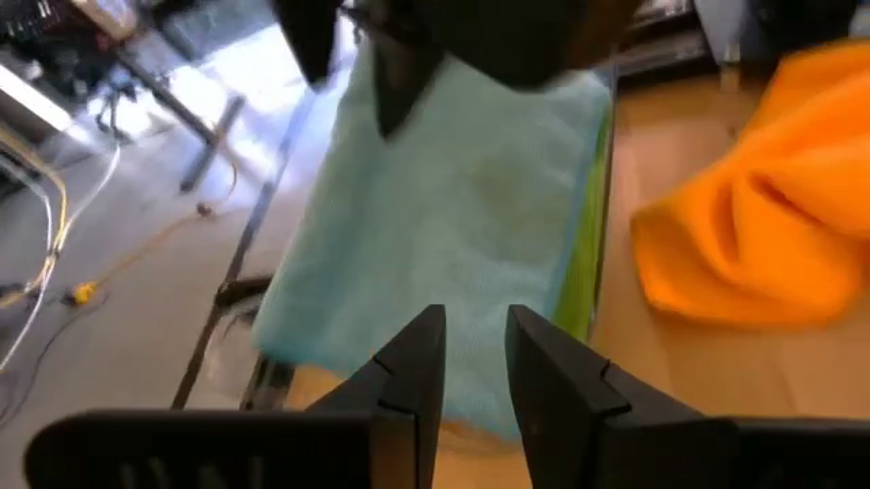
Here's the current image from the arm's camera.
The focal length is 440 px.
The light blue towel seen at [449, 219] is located 5.0 inches from the end effector's fingertips.
